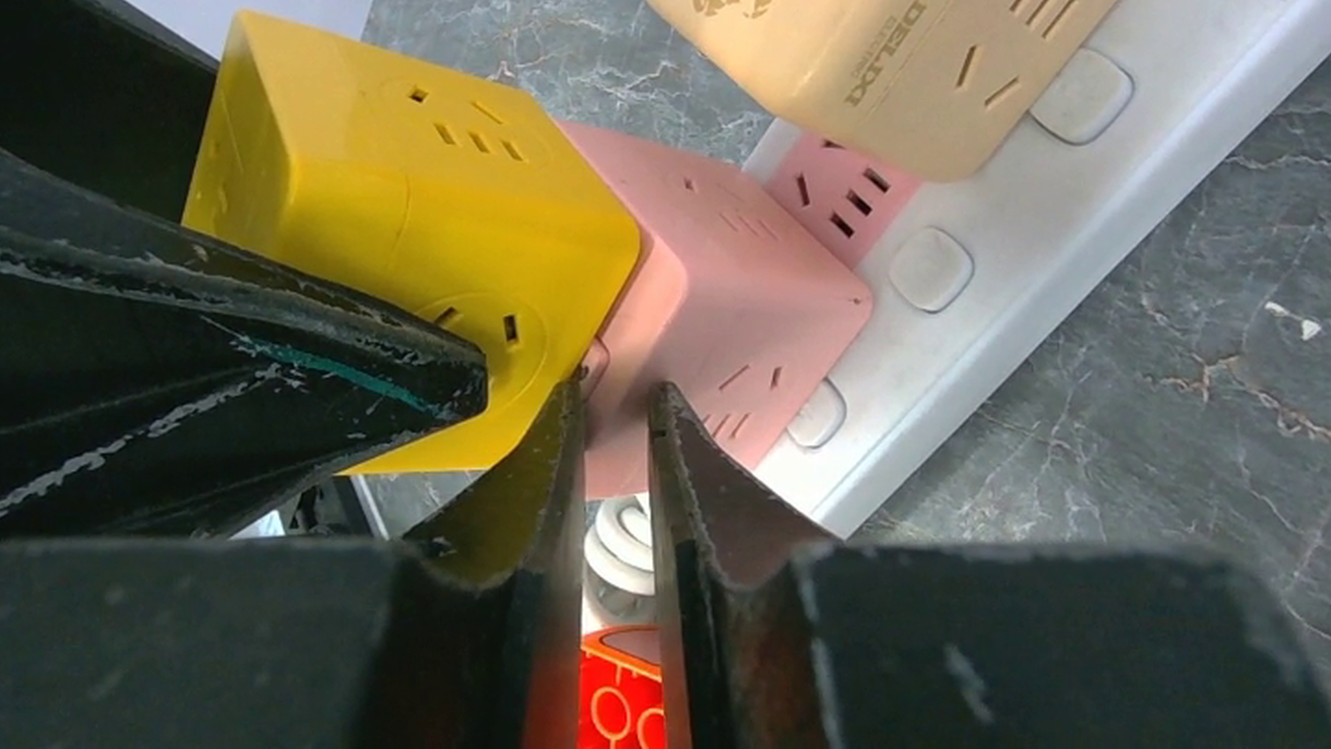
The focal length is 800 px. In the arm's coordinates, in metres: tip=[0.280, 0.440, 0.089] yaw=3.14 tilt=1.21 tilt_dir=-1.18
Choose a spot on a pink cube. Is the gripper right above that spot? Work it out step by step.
Pink cube: pixel (720, 315)
Where the gripper would land: (621, 397)
Offset right in the image ~ 0.017 m
Offset up in the image ~ 0.015 m
Image right, in the arm's axes = (cos(yaw), sin(yaw)) = (cos(3.14), sin(3.14)) = (-1.000, 0.002)
Image up, in the arm's axes = (-sin(yaw), cos(yaw)) = (-0.002, -1.000)
Move = offset right * image right + offset up * image up = 0.017 * (-1.000, 0.002) + 0.015 * (-0.002, -1.000) = (-0.017, -0.015) m
Target = tip + move = (0.280, 0.440) + (-0.017, -0.015) = (0.263, 0.425) m
Distance to move = sqrt((-0.017)**2 + (-0.015)**2) = 0.023 m
Lined up (within 0.02 m)? 0.023 >= 0.02, so no
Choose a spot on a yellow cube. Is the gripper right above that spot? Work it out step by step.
Yellow cube: pixel (407, 215)
Where the gripper would land: (621, 397)
Offset right in the image ~ 0.009 m (measured in the arm's xy plane; from this camera angle, the point appears left of the landing spot)
Offset up in the image ~ 0.024 m
Image right, in the arm's axes = (cos(yaw), sin(yaw)) = (cos(3.14), sin(3.14)) = (-1.000, 0.002)
Image up, in the arm's axes = (-sin(yaw), cos(yaw)) = (-0.002, -1.000)
Move = offset right * image right + offset up * image up = 0.009 * (-1.000, 0.002) + 0.024 * (-0.002, -1.000) = (-0.009, -0.024) m
Target = tip + move = (0.280, 0.440) + (-0.009, -0.024) = (0.271, 0.416) m
Distance to move = sqrt((-0.009)**2 + (-0.024)**2) = 0.026 m
Lined up (within 0.02 m)? 0.026 >= 0.02, so no
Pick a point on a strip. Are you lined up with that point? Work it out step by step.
Strip: pixel (1034, 215)
Where the gripper would land: (621, 397)
Offset right in the image ~ 0.058 m
Offset up in the image ~ 0.034 m
Image right, in the arm's axes = (cos(yaw), sin(yaw)) = (cos(3.14), sin(3.14)) = (-1.000, 0.002)
Image up, in the arm's axes = (-sin(yaw), cos(yaw)) = (-0.002, -1.000)
Move = offset right * image right + offset up * image up = 0.058 * (-1.000, 0.002) + 0.034 * (-0.002, -1.000) = (-0.058, -0.034) m
Target = tip + move = (0.280, 0.440) + (-0.058, -0.034) = (0.222, 0.406) m
Distance to move = sqrt((-0.058)**2 + (-0.034)**2) = 0.067 m
Lined up (within 0.02 m)? 0.067 >= 0.02, so no
